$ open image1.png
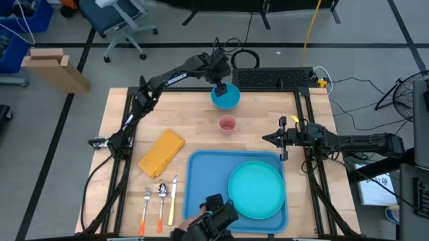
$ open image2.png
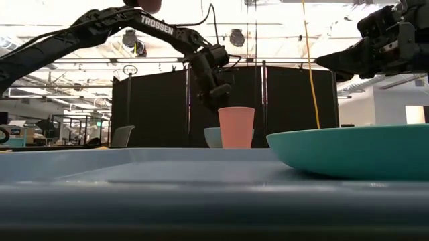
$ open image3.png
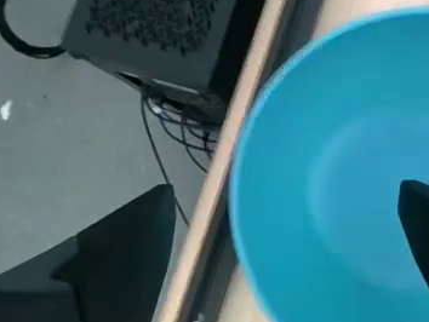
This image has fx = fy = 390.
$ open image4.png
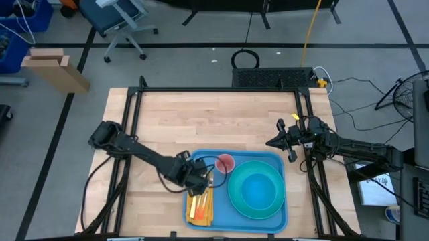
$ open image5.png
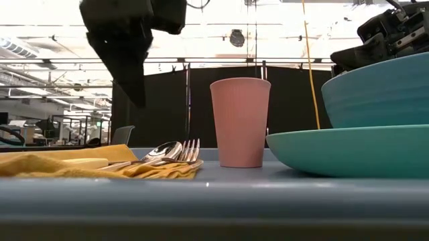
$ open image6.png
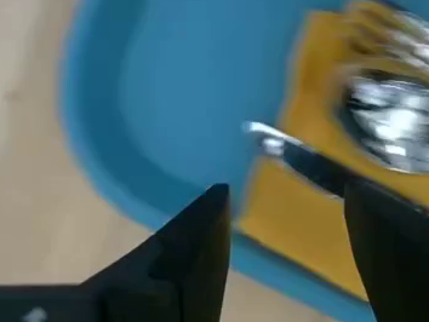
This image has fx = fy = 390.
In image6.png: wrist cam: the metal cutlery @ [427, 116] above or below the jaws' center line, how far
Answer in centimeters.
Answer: up 0.4 cm
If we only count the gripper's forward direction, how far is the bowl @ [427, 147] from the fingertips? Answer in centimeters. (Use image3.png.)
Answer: 7.5 cm
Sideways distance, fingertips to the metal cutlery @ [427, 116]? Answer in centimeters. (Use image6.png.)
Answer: right 6.3 cm
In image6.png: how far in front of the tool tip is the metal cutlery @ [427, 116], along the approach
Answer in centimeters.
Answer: 5.6 cm
